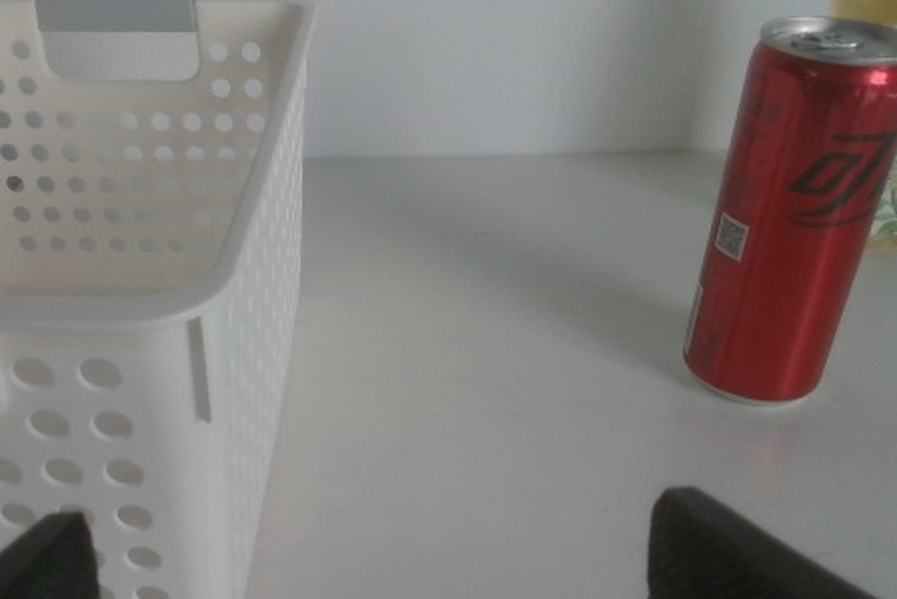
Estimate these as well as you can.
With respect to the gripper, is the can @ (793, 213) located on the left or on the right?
right
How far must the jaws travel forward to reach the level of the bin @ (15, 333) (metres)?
~0.072 metres
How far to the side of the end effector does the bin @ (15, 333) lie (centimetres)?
7.2 centimetres left
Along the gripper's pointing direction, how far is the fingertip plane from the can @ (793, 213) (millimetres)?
~222 millimetres
